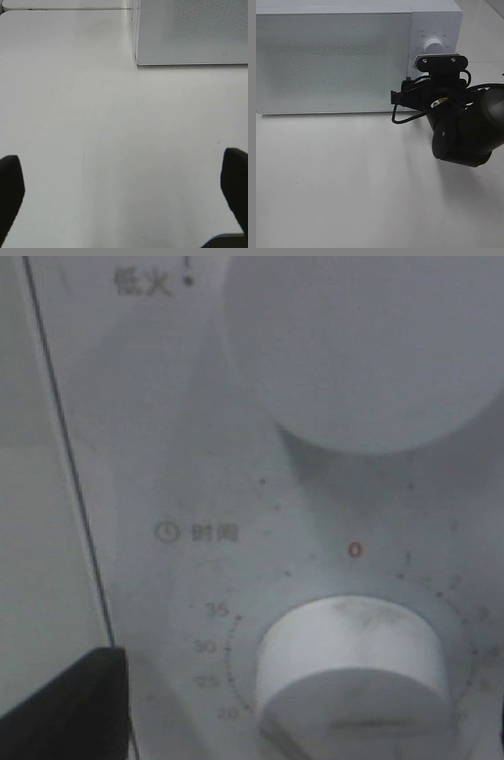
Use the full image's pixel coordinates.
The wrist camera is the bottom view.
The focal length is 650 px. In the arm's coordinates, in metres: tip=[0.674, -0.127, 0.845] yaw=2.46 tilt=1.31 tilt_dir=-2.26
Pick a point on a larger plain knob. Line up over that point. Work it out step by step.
Larger plain knob: at (379, 330)
Going straight down, the gripper lands at: (319, 692)
Offset right in the image ≈ 0.003 m
Offset up in the image ≈ -0.004 m
Image right, in the arm's axes = (cos(yaw), sin(yaw)) = (cos(2.46), sin(2.46)) = (-0.777, 0.630)
Image up, in the arm's axes = (-sin(yaw), cos(yaw)) = (-0.630, -0.777)
Move = offset right * image right + offset up * image up = 0.003 * (-0.777, 0.630) + (-0.004) * (-0.630, -0.777) = (0.000, 0.005) m
New position = tip + move = (0.674, -0.127) + (0.000, 0.005) = (0.674, -0.122) m
Distance to move = sqrt(0.000^2 + 0.005^2) = 0.005 m
Already lined up (within 0.02 m)? 0.005 < 0.02, so yes
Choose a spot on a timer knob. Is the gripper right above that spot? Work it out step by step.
Timer knob: at (351, 684)
Going straight down, the gripper lands at: (319, 692)
Offset right in the image ≈ 0.005 m
Offset up in the image ≈ -0.006 m
Image right, in the arm's axes = (cos(yaw), sin(yaw)) = (cos(2.46), sin(2.46)) = (-0.777, 0.630)
Image up, in the arm's axes = (-sin(yaw), cos(yaw)) = (-0.630, -0.777)
Move = offset right * image right + offset up * image up = 0.005 * (-0.777, 0.630) + (-0.006) * (-0.630, -0.777) = (0.000, 0.008) m
New position = tip + move = (0.674, -0.127) + (0.000, 0.008) = (0.674, -0.119) m
Distance to move = sqrt(0.000^2 + 0.008^2) = 0.008 m
Lined up (within 0.02 m)? 0.008 < 0.02, so yes
